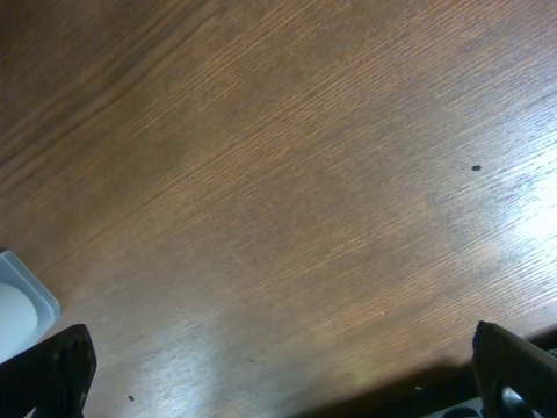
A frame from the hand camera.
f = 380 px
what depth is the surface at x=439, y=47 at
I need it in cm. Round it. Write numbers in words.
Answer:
Twenty-three centimetres
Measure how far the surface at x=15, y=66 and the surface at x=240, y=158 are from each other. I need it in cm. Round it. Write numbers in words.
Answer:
Eighteen centimetres
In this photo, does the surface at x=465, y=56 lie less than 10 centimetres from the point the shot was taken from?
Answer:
No
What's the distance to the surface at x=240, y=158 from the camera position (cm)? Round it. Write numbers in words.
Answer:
Twenty-seven centimetres
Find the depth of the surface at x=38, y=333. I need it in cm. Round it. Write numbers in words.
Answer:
Thirty-three centimetres
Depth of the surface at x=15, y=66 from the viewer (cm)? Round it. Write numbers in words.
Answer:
Twenty-seven centimetres
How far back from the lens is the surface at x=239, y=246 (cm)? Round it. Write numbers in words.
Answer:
Twenty-nine centimetres
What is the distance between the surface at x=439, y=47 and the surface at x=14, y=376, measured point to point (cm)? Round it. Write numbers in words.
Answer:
Twenty-five centimetres
